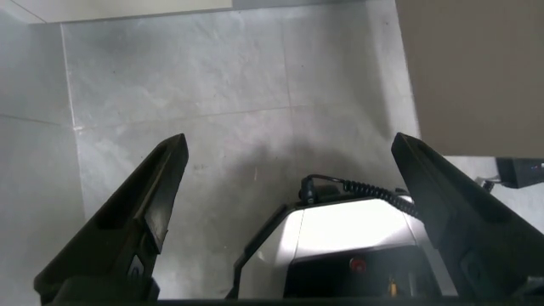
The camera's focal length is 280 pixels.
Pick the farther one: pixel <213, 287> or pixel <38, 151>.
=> Pixel <213, 287> is deeper.
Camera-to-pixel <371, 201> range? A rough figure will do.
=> Depth: 49 centimeters.
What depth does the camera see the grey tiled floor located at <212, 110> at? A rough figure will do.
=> 69 centimeters or so.
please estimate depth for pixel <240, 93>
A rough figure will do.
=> Around 69 centimeters.
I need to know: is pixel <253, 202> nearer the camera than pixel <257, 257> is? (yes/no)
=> no
